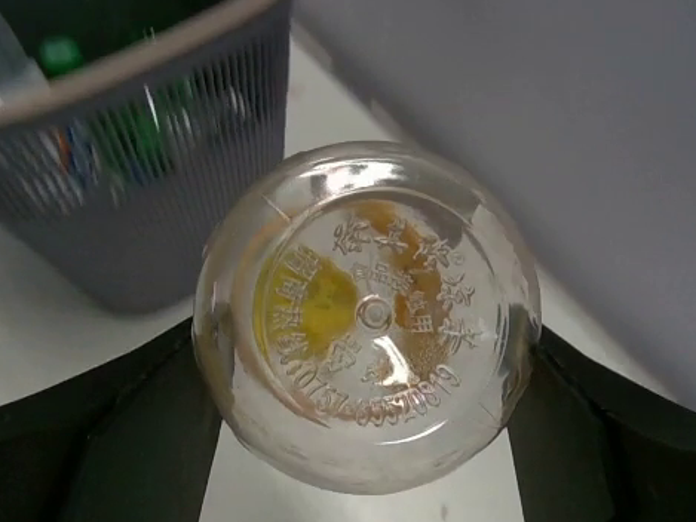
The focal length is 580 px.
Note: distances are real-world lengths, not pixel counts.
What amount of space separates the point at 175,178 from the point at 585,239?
14.21 inches

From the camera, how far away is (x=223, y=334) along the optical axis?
122 millimetres

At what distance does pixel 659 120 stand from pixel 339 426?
383 mm

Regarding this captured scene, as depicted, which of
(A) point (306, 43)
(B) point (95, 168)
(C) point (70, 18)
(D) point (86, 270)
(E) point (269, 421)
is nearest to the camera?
(E) point (269, 421)

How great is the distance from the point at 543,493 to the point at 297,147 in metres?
0.582

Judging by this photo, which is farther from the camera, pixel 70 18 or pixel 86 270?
pixel 70 18

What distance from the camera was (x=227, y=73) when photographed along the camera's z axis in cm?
32.6

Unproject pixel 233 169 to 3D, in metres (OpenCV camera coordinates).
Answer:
(-0.079, -0.064, 0.412)

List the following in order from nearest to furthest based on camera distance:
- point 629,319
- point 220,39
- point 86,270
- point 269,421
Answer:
point 269,421 < point 220,39 < point 86,270 < point 629,319

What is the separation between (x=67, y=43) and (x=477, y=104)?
0.356 meters

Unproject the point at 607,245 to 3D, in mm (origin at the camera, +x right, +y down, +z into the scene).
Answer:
(233, -14, 504)

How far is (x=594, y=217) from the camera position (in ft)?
1.636

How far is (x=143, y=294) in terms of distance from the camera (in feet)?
1.560

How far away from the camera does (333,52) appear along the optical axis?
0.699 m

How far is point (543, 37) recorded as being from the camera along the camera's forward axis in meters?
0.439

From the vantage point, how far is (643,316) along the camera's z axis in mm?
517

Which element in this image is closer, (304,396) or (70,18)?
(304,396)

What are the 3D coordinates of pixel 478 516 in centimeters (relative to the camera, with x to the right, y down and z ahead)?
(11.1, 21.6, 48.3)

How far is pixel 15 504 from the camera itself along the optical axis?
0.215 ft

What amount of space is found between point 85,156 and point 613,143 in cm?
36.9

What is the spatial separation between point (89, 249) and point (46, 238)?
0.029 meters

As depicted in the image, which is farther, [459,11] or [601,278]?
[601,278]

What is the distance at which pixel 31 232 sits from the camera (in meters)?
0.357
